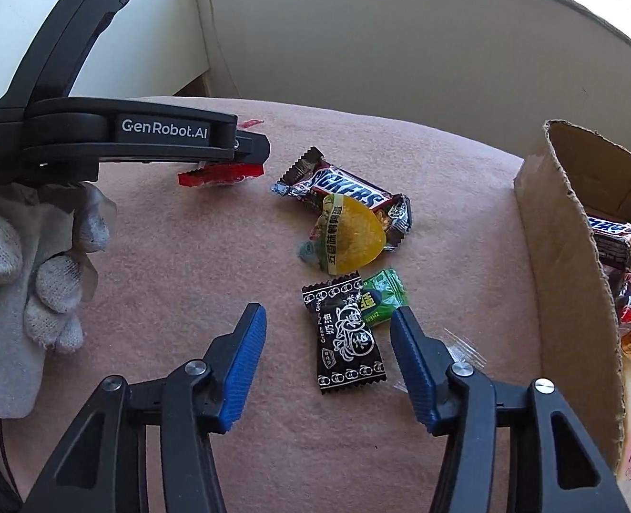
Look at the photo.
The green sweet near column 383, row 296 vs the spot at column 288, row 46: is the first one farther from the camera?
nope
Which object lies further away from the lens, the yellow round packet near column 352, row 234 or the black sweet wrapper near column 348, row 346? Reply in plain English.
Probably the yellow round packet.
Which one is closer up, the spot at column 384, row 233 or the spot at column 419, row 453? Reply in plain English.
The spot at column 419, row 453 is closer.
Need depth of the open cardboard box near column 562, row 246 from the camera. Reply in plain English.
About 4.0in.
